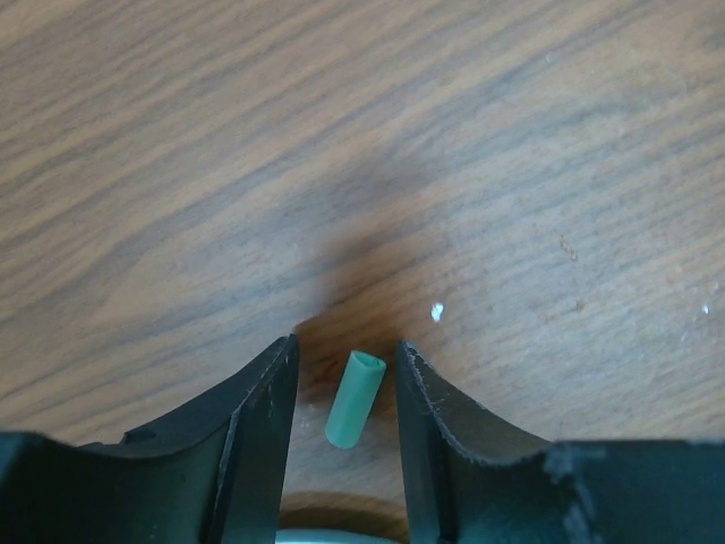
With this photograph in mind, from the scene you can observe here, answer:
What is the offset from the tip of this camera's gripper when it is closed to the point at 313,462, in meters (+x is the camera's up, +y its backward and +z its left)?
(-0.042, -0.009, 0.012)

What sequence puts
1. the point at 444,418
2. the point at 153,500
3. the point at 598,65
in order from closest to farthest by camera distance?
the point at 153,500 → the point at 444,418 → the point at 598,65

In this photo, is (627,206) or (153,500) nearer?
(153,500)

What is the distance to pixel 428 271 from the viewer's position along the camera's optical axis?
14.5 centimetres

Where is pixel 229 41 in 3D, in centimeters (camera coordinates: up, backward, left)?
(7.5, -14.0, 4.5)

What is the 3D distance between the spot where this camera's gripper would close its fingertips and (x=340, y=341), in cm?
0.4

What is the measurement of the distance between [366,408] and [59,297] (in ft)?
0.379

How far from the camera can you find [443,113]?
0.139 metres

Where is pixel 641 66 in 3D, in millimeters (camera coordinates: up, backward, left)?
(64, -133, -83)

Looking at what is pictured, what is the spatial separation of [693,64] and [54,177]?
0.209 meters

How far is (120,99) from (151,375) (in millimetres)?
95

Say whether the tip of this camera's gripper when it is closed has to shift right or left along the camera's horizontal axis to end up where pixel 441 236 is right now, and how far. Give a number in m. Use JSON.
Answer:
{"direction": "right", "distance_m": 0.031}

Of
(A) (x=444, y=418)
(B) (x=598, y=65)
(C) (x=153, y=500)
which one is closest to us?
(C) (x=153, y=500)

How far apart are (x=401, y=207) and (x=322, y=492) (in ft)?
0.343

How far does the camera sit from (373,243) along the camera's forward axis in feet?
0.477

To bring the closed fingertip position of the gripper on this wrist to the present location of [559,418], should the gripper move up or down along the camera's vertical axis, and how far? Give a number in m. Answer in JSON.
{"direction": "down", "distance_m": 0.024}

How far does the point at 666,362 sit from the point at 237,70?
6.67 inches

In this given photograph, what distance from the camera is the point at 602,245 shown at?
0.141 m

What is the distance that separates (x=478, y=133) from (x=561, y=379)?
8.5 centimetres

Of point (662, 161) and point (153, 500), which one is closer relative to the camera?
point (153, 500)

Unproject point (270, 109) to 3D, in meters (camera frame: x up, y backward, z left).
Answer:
(0.054, -0.142, 0.032)

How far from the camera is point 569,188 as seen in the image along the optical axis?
0.457 feet

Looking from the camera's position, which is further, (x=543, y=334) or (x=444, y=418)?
(x=543, y=334)

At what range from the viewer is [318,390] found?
0.153 meters

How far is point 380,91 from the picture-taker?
0.457 ft

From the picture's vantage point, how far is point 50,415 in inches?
6.35

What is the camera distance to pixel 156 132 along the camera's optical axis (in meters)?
0.145
